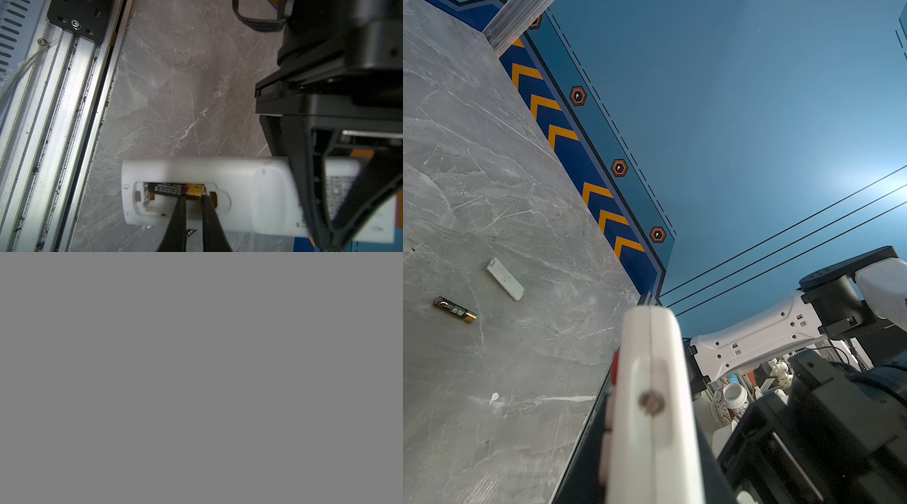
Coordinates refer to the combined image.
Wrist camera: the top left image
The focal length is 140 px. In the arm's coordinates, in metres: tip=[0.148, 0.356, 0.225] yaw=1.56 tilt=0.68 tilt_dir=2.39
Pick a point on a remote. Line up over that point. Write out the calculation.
Remote: pixel (250, 195)
Going straight down, the gripper lands at: (194, 202)
Gap right in the picture: about 0.029 m
Gap up in the picture: about 0.006 m
Picture right, in the arm's axes = (cos(yaw), sin(yaw)) = (cos(1.56), sin(1.56)) = (0.011, 1.000)
Picture up, in the arm's axes = (-sin(yaw), cos(yaw)) = (-1.000, 0.011)
Move = gap right * picture right + gap up * picture up = 0.029 * (0.011, 1.000) + 0.006 * (-1.000, 0.011) = (-0.006, 0.029) m
Goal = tip + move = (0.148, 0.356) + (-0.006, 0.029) = (0.142, 0.385) m
Distance to move = sqrt((-0.006)^2 + 0.029^2) = 0.030 m
Already lined up (within 0.02 m)? 0.030 >= 0.02, so no
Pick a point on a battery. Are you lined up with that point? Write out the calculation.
Battery: pixel (166, 189)
Going straight down, the gripper lands at: (194, 202)
Gap right in the picture: about -0.015 m
Gap up in the picture: about 0.006 m
Picture right, in the arm's axes = (cos(yaw), sin(yaw)) = (cos(1.56), sin(1.56)) = (0.011, 1.000)
Picture up, in the arm's axes = (-sin(yaw), cos(yaw)) = (-1.000, 0.011)
Move = gap right * picture right + gap up * picture up = -0.015 * (0.011, 1.000) + 0.006 * (-1.000, 0.011) = (-0.006, -0.015) m
Goal = tip + move = (0.148, 0.356) + (-0.006, -0.015) = (0.142, 0.341) m
Distance to move = sqrt((-0.006)^2 + (-0.015)^2) = 0.016 m
Lined up (within 0.02 m)? 0.016 < 0.02, so yes
